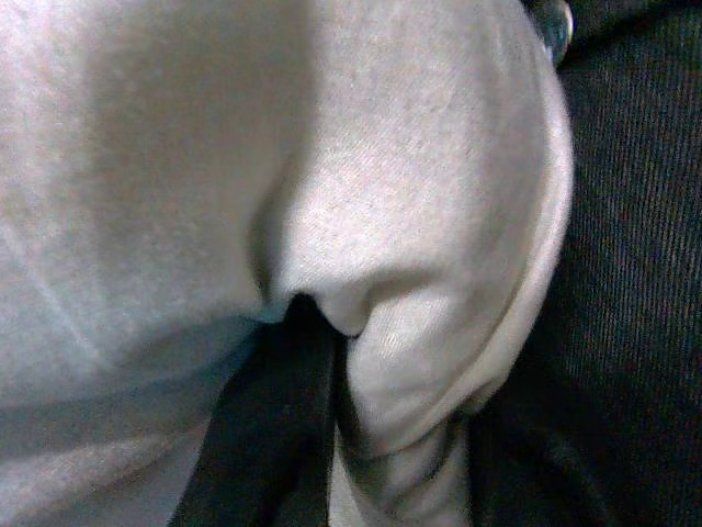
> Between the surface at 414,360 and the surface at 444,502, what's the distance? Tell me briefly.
The distance is about 1.1 inches.
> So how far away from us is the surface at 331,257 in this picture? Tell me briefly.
That's 2.3 inches.
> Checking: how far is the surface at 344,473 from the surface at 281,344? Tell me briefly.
I get 1.2 inches.
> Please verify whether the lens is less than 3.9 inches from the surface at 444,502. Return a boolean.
true
